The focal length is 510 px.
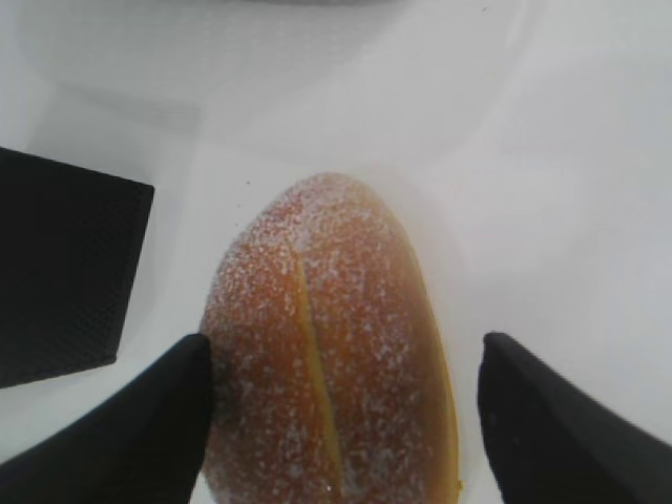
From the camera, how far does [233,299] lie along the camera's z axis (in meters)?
0.12

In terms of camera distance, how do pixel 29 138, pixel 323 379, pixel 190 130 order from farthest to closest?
pixel 29 138 > pixel 190 130 > pixel 323 379

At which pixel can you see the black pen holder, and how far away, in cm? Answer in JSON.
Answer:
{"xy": [53, 264], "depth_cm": 17.0}

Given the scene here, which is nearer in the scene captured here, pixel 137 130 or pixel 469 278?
pixel 469 278

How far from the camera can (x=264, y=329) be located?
0.11 meters

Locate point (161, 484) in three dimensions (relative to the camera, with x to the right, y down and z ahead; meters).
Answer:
(-0.030, 0.043, 0.090)

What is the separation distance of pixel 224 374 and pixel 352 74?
112 mm

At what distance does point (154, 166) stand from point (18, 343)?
0.254 ft

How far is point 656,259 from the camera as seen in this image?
5.71 inches

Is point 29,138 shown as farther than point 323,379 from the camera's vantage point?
Yes

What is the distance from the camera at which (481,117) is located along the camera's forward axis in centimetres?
16.3

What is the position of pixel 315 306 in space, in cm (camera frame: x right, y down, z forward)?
(-0.5, 1.5, 11.0)

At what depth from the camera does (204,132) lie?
0.20 m

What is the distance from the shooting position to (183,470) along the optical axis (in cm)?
10.0

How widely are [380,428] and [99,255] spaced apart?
130 millimetres

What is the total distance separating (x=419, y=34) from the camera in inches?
6.74

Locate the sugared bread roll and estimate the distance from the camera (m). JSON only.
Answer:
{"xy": [327, 368], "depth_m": 0.106}

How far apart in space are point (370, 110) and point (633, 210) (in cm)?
8.5

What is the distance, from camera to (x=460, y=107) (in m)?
0.17
